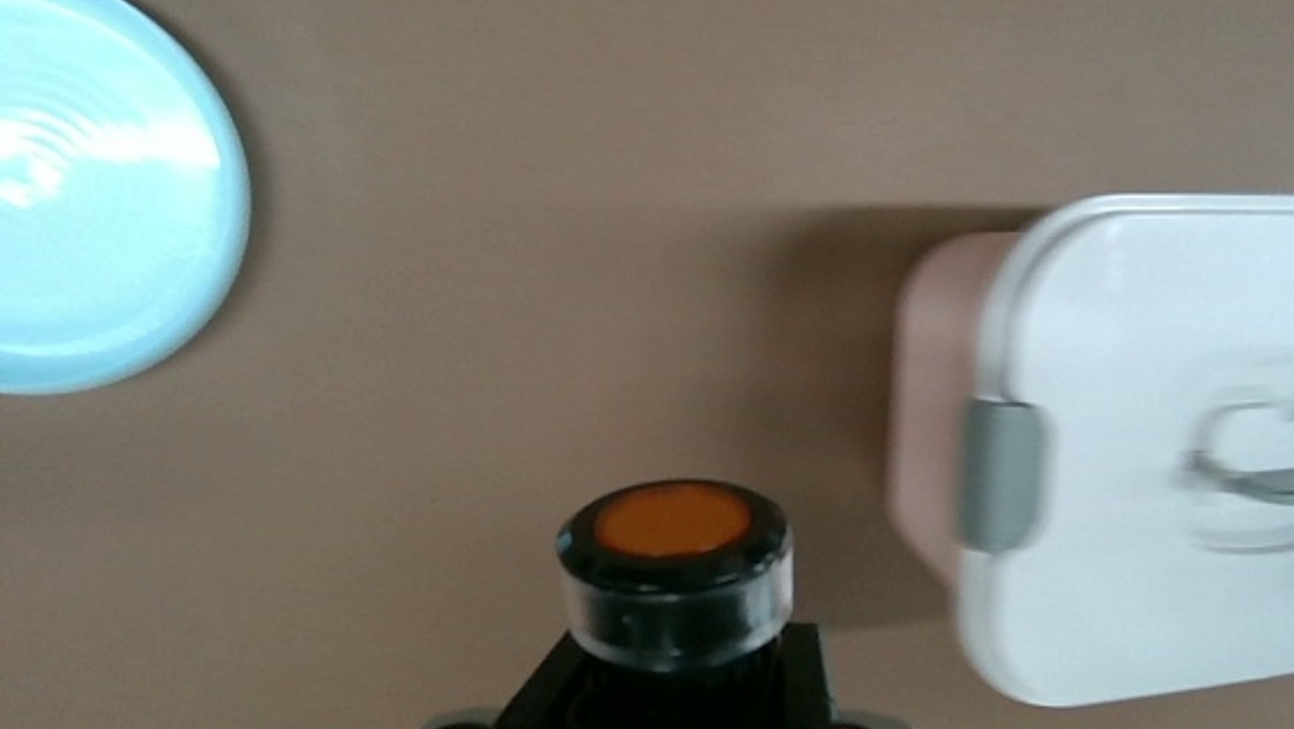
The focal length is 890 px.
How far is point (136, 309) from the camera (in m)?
0.407
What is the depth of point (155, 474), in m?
0.430
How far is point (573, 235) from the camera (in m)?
0.462
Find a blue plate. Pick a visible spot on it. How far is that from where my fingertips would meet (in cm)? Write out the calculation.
Where the fingertips would meet: pixel (686, 703), depth ~ 16.4 cm
Blue plate: pixel (125, 189), depth ~ 39.8 cm
Forward = object depth - fingertip depth = 39.8 - 16.4 = 23.4 cm
Right of the fingertips ~ -26.8 cm
Down from the fingertips ~ -14.2 cm
Distance = sqrt(forward**2 + right**2 + down**2) = sqrt(23.4**2 + (-26.8)**2 + (-14.2)**2) = 38.3 cm
